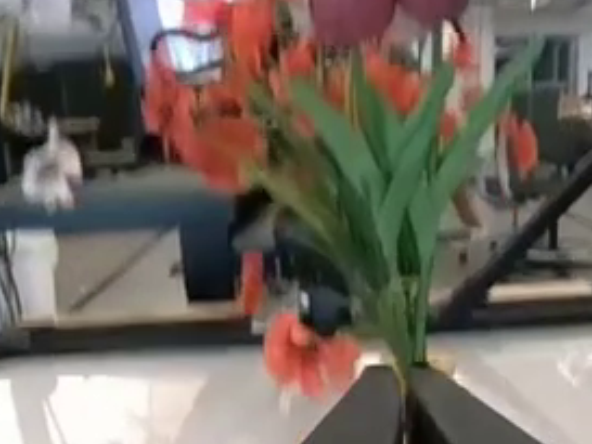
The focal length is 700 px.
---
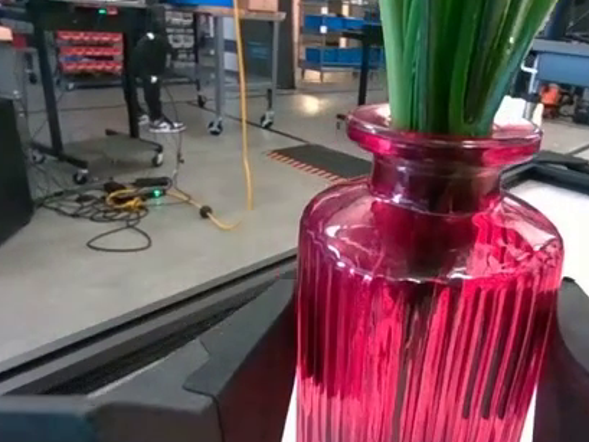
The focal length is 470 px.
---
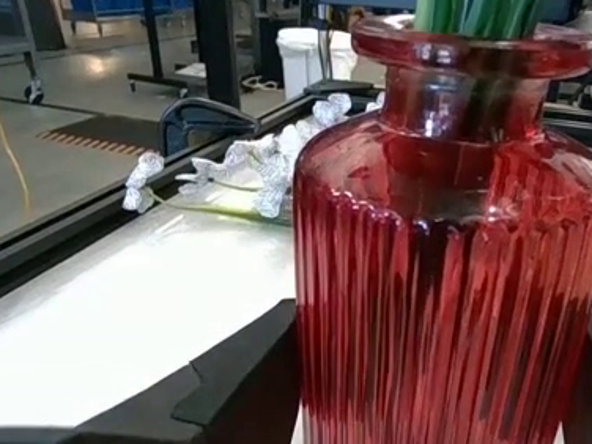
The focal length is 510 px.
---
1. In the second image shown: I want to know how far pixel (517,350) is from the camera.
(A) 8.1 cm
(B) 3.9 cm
A
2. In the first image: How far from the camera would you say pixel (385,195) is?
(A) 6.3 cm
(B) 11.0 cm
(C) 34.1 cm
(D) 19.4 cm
C
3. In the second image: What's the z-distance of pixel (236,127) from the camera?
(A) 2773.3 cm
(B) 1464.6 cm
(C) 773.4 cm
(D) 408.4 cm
D
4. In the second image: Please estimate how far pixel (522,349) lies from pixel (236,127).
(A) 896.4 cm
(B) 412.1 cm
B
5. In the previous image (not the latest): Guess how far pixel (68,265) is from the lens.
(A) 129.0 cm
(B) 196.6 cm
B
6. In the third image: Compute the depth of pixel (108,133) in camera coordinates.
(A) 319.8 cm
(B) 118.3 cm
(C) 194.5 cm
A
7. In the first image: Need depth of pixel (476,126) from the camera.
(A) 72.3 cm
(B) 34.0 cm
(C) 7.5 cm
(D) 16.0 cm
B
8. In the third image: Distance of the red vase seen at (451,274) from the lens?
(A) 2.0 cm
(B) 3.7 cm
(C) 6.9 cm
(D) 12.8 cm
C
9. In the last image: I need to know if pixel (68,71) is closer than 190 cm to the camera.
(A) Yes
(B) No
B
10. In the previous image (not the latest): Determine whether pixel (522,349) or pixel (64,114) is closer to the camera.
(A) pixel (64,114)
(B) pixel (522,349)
B
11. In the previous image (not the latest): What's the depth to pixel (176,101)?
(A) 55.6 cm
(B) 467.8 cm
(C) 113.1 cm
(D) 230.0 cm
B
